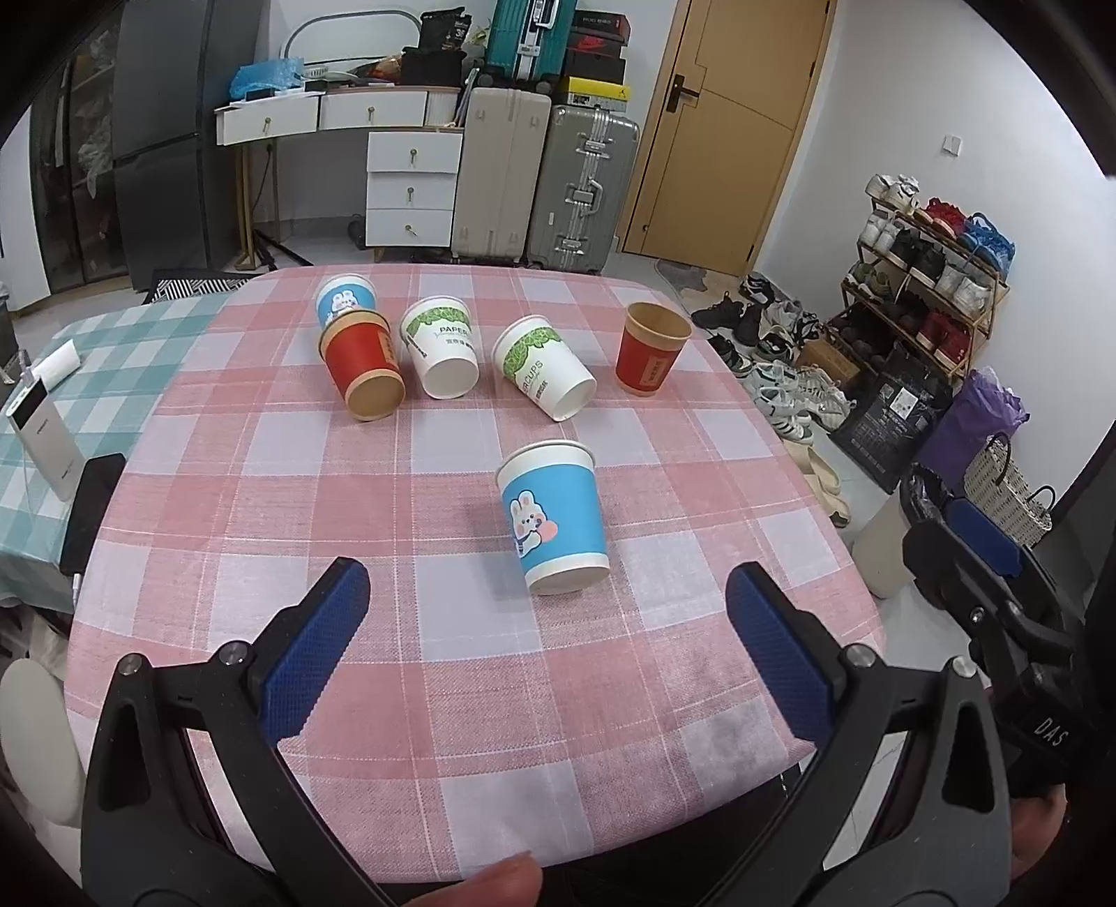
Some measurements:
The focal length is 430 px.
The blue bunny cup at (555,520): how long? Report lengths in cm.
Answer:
10.0 centimetres
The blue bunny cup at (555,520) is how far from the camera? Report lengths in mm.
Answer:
258 millimetres
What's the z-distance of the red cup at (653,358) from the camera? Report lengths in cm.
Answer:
42.5 centimetres
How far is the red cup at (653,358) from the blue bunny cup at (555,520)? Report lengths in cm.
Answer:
23.8 centimetres
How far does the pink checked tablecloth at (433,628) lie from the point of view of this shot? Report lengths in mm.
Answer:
248 millimetres
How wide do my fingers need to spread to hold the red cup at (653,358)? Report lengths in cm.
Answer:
6.2 centimetres
